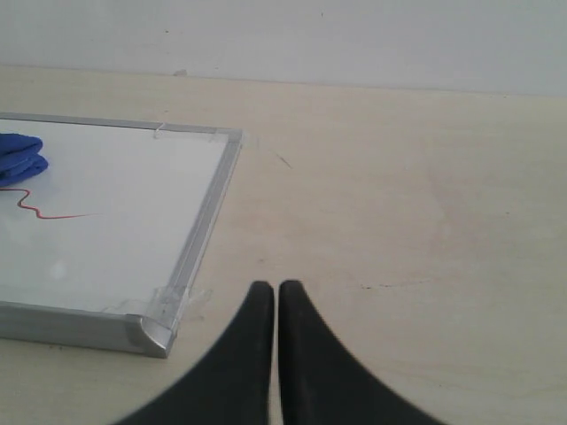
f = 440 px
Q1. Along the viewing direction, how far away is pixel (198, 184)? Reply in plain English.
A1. Maybe 17.5 inches.

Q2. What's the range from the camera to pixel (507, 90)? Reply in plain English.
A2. It's roughly 24.8 inches from the lens.

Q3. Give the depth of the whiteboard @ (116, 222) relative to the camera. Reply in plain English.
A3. 15.6 inches from the camera.

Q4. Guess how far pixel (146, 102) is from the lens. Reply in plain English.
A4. It's about 23.6 inches away.

